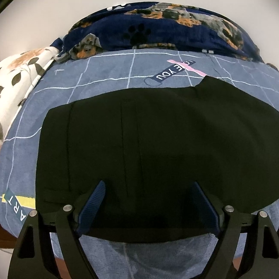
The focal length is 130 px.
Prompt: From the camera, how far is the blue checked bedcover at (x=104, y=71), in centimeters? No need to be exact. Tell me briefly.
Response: Seen from the camera, the blue checked bedcover at (x=104, y=71) lies at a depth of 27cm.

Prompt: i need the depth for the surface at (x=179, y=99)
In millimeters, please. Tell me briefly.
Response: Looking through the camera, the surface at (x=179, y=99) is about 166mm away.

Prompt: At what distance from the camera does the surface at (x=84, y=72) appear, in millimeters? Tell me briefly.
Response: The z-distance from the camera to the surface at (x=84, y=72) is 281mm.

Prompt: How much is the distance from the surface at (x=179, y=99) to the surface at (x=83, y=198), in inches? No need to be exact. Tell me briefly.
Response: A string stretched from the surface at (x=179, y=99) to the surface at (x=83, y=198) would measure 6in.

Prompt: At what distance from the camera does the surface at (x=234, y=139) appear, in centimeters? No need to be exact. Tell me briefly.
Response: The distance from the camera to the surface at (x=234, y=139) is 14cm.

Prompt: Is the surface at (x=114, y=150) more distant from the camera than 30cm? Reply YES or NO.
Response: NO

